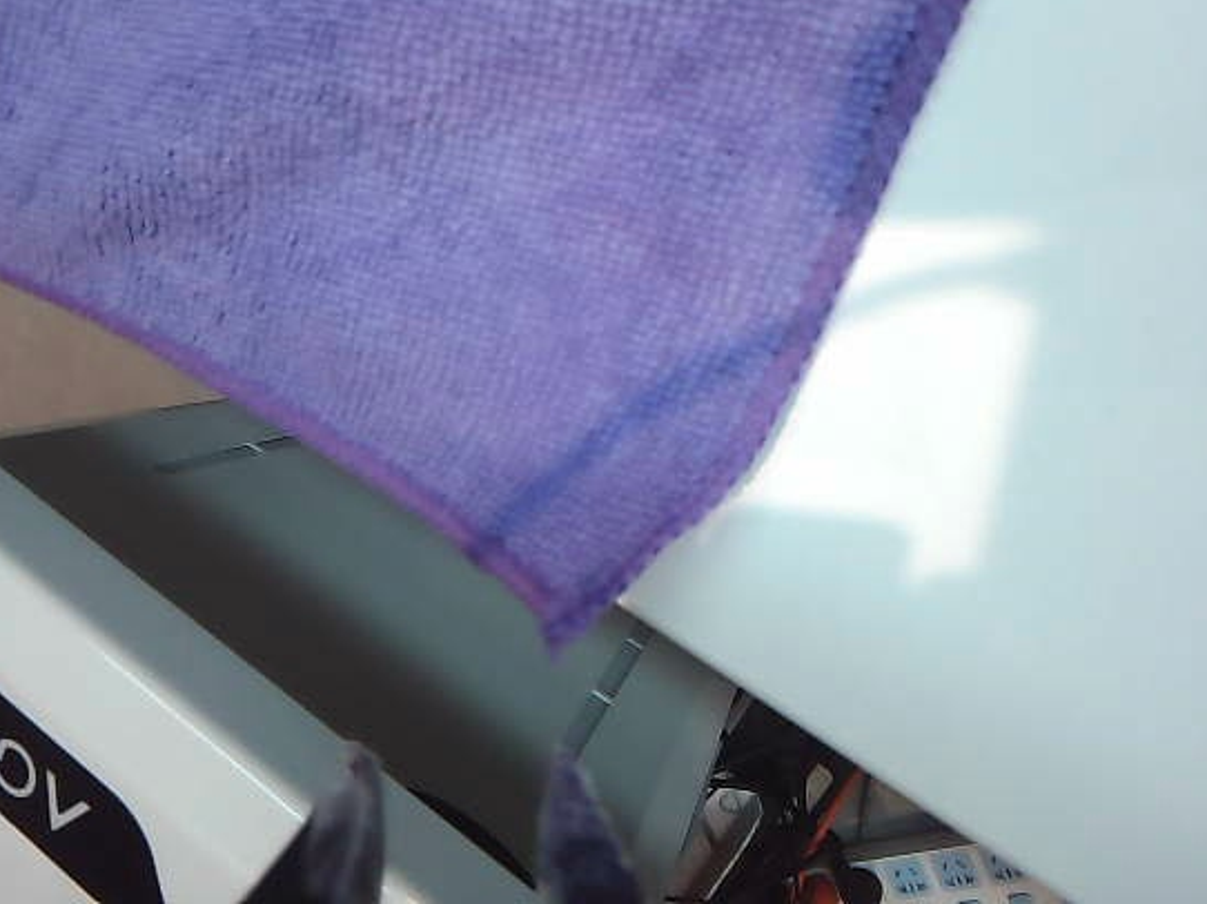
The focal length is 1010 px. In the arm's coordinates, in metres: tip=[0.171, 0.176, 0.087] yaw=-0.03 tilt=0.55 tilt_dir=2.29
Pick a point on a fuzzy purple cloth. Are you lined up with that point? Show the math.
Fuzzy purple cloth: at (477, 148)
Where the gripper would land: (649, 578)
Error right in the picture ≈ -0.030 m
Error up in the picture ≈ 0.060 m
Picture right, in the arm's axes = (cos(yaw), sin(yaw)) = (cos(-0.03), sin(-0.03)) = (1.000, -0.030)
Picture up, in the arm's axes = (-sin(yaw), cos(yaw)) = (0.030, 1.000)
Move = error right × picture right + error up × picture up = -0.030 × (1.000, -0.030) + 0.060 × (0.030, 1.000) = (-0.028, 0.061) m
New position = tip + move = (0.171, 0.176) + (-0.028, 0.061) = (0.143, 0.237) m
Length of the move = √((-0.028)² + 0.061²) = 0.067 m
Lined up (within 0.02 m)? 0.067 ≥ 0.02, so no
